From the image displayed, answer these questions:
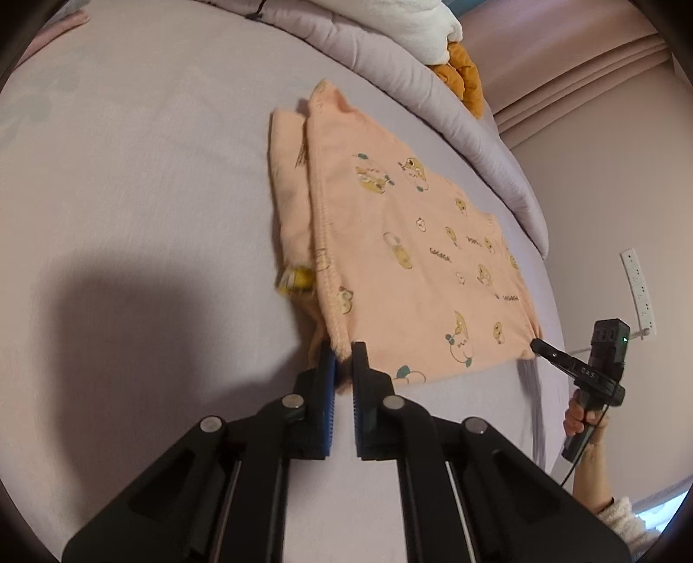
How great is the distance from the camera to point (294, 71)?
0.234 m

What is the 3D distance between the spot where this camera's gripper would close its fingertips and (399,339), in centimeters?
5.5

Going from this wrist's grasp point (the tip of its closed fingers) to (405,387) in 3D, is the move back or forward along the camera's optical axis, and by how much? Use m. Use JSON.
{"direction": "forward", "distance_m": 0.046}

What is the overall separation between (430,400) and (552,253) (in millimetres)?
1350

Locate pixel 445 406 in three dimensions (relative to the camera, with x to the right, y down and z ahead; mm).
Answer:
(76, 100, 194)

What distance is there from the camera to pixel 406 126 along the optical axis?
0.355 m

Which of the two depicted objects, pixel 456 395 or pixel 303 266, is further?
pixel 456 395

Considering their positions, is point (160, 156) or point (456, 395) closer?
point (160, 156)

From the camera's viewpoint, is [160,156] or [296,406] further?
[160,156]

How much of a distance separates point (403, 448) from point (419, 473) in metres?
0.012

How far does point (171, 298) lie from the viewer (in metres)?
0.104

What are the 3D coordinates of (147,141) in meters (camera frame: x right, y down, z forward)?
(-0.128, -0.089, 0.112)

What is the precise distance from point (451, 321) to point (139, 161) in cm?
26.0

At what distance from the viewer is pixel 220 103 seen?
156 millimetres

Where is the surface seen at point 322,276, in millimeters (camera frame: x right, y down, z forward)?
(-15, -4, 135)

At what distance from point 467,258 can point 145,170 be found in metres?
0.302

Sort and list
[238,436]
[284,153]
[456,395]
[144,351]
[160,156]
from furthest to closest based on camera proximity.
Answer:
[456,395] → [284,153] → [160,156] → [144,351] → [238,436]

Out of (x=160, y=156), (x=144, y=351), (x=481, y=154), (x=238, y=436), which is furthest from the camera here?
(x=481, y=154)

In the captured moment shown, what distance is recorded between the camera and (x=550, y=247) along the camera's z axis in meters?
1.098

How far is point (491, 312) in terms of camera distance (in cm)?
26.9

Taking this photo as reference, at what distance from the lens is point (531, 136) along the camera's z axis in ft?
3.743

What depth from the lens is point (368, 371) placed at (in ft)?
0.327

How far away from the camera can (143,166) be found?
0.108 meters

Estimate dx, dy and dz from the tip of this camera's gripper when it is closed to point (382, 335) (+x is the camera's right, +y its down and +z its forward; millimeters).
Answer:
(19, -2, 33)

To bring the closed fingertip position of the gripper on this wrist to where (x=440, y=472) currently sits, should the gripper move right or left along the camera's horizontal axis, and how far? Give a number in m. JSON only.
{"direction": "right", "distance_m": 0.022}

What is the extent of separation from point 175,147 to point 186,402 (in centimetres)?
14.6

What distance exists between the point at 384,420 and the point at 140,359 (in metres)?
0.103
